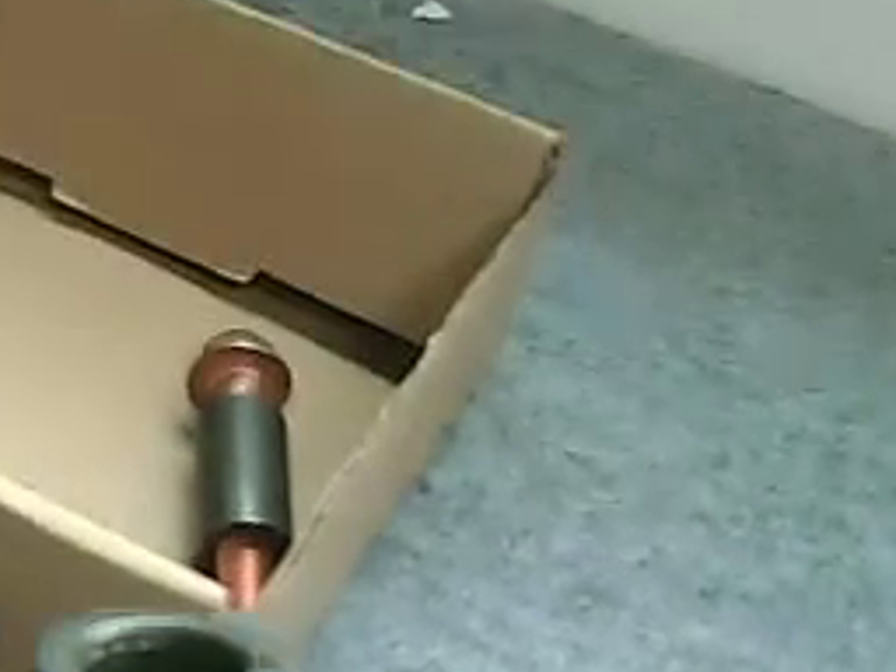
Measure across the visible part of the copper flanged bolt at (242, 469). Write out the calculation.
Physical span ~ 1.6 cm
Opposite edges: (201, 469), (288, 469)
Span in pixels = 288 - 201 = 87 px
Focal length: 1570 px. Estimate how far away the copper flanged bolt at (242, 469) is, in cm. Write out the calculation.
Distance = focal length * physical span / span in pixels = 1570 * 1.6 / 87 = 28.9 cm
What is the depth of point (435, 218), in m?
0.32
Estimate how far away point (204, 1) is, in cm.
32.5
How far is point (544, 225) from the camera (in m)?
0.31
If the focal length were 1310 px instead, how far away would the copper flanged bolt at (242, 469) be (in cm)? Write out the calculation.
Distance = focal length * physical span / span in pixels = 1310 * 1.6 / 87 = 24.1 cm
